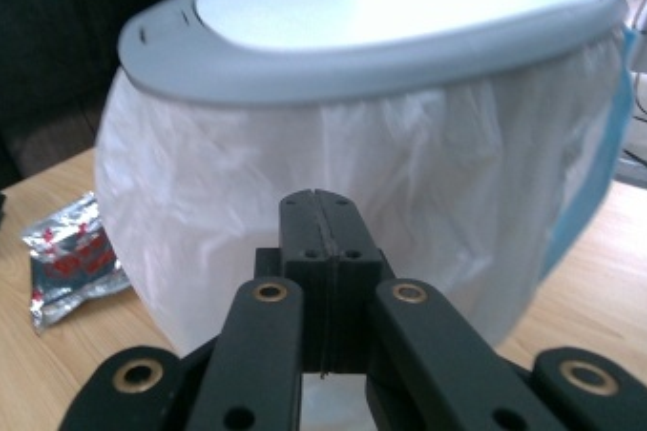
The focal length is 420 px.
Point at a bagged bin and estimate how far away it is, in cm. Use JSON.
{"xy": [449, 121], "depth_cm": 13.3}
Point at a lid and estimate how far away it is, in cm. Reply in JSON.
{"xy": [300, 48], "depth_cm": 13.5}
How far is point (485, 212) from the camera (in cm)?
15.8
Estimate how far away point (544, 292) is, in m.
0.347
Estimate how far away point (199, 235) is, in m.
0.152
